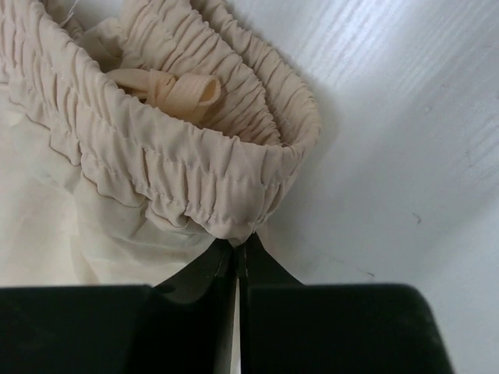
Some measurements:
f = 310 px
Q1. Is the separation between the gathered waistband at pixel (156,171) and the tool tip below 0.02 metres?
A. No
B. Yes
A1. A

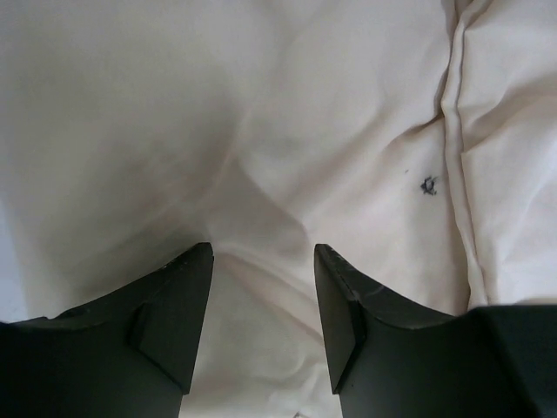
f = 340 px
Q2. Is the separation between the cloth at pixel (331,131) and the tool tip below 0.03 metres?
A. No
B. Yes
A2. A

